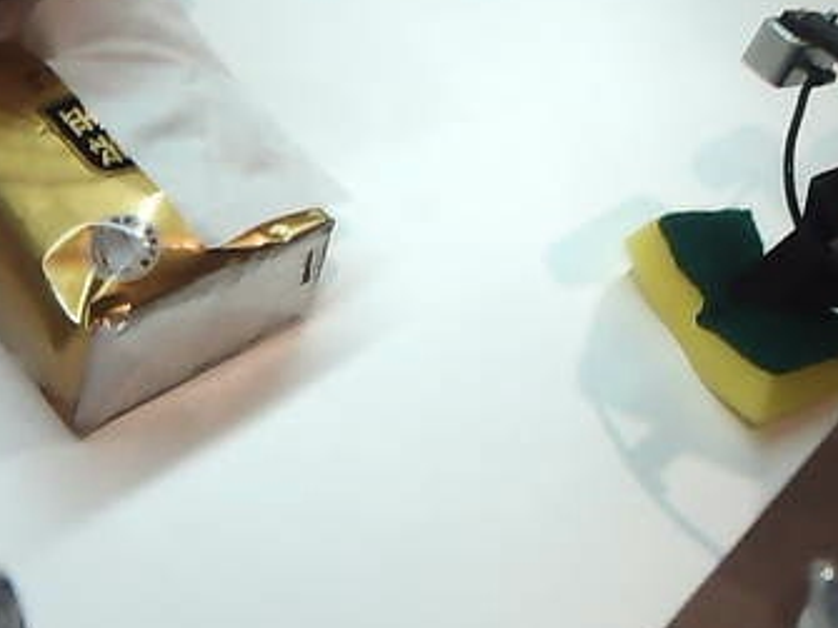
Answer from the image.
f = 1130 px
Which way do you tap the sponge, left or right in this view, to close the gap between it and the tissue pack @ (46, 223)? left
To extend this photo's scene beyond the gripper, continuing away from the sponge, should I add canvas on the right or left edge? left
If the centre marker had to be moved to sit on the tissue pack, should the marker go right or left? left
